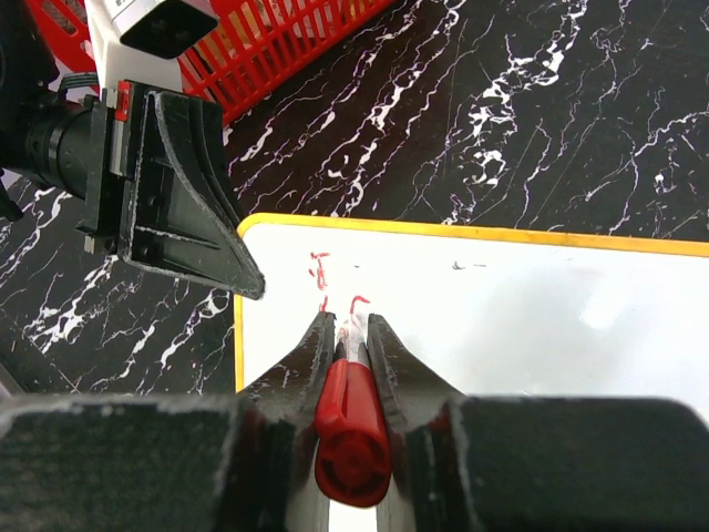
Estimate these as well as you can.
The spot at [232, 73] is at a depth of 46.0 centimeters.
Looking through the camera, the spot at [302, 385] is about 8.7 centimeters away.
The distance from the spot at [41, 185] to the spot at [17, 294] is 25.3 centimeters.
